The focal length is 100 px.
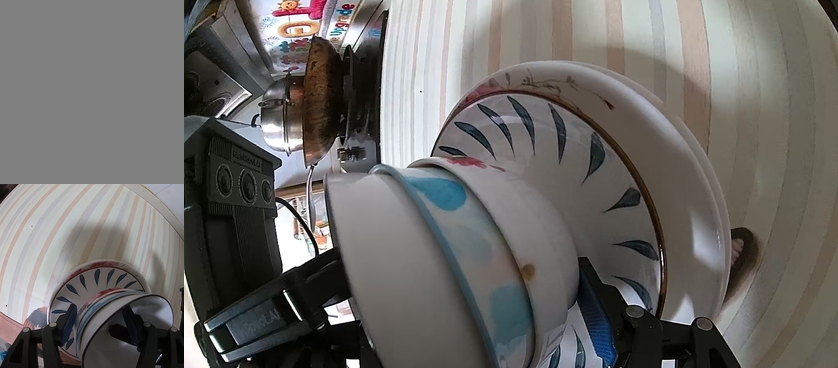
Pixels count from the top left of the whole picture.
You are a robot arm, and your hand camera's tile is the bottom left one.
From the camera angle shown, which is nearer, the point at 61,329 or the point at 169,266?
the point at 61,329

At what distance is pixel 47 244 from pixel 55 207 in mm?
91

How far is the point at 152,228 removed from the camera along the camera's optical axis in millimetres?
225

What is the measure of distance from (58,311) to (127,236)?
8.19 inches

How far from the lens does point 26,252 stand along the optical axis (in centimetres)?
15.3

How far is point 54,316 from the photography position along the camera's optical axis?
0.137 meters

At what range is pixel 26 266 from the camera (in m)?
0.153

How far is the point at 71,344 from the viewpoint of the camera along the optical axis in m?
0.146

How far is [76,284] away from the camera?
5.48 inches

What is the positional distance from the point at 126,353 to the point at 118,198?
0.336 metres

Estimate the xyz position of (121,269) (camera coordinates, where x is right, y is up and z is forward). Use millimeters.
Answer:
(47, 10, 154)

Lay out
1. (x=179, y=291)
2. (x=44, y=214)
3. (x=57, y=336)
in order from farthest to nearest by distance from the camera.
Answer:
(x=179, y=291), (x=44, y=214), (x=57, y=336)

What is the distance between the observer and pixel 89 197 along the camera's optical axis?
0.180 metres

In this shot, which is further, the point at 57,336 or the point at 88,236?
the point at 88,236

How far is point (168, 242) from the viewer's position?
0.247 m

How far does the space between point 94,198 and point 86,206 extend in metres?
0.040

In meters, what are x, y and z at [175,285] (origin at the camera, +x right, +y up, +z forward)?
(0.301, -0.030, 0.257)

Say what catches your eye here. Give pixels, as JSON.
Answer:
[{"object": "stacked bowls", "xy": [122, 323]}]
